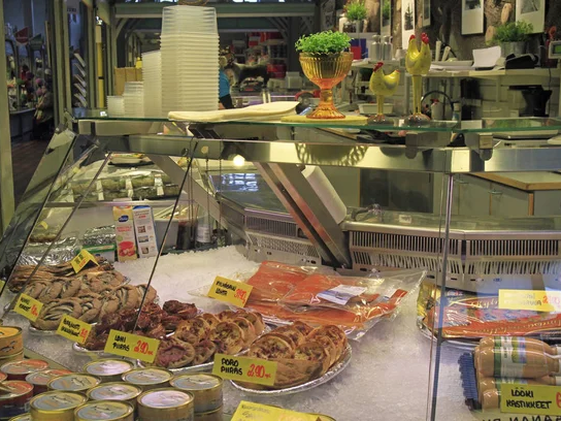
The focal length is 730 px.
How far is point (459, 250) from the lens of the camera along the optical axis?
217cm

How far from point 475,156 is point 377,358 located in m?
0.69

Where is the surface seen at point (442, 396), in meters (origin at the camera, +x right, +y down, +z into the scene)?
(0.38, 0.43, 1.69)

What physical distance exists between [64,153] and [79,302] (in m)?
0.51

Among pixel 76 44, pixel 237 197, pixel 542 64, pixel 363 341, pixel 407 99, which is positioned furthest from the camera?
pixel 76 44

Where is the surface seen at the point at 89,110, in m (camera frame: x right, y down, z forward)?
(-0.68, -0.35, 2.59)

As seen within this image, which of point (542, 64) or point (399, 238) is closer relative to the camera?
point (399, 238)

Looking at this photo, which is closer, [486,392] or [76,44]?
[486,392]

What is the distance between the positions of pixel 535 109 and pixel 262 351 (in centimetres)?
398

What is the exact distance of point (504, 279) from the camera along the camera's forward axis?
6.88 ft

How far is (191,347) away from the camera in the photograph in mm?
2013

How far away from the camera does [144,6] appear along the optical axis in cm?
1320

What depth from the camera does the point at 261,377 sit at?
1762 millimetres

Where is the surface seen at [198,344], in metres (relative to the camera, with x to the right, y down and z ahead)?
(-0.23, 0.37, 2.05)

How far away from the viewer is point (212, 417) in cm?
165

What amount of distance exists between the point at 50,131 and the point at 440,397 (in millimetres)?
8067

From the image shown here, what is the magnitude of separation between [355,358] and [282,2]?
13050mm

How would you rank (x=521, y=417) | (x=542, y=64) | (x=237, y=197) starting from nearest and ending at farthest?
1. (x=521, y=417)
2. (x=237, y=197)
3. (x=542, y=64)

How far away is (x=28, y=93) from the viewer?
839 centimetres

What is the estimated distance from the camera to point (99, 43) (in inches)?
497

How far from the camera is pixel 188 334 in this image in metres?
2.08

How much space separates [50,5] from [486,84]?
206 inches
